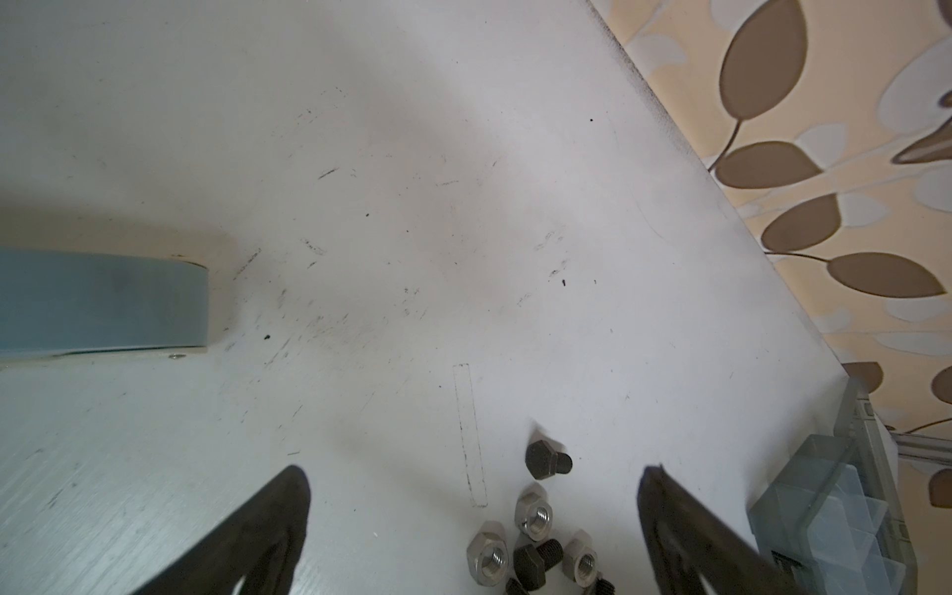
> Give me the width of the black bolt near column 547, row 461, please. (in mm)
29 millimeters
> How far into the scene is the black bolt near column 547, row 461, counting from the camera? (in mm)
231 millimeters
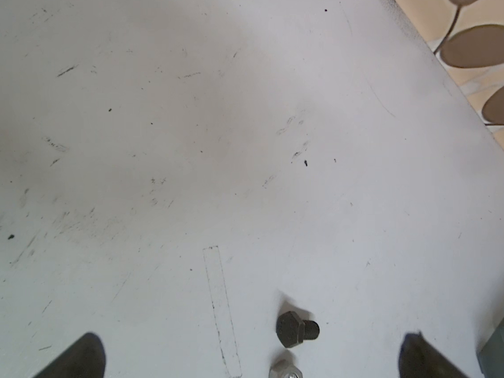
> How far into the scene is the silver nut near column 285, row 375, counting from the camera? (in mm)
220 millimeters
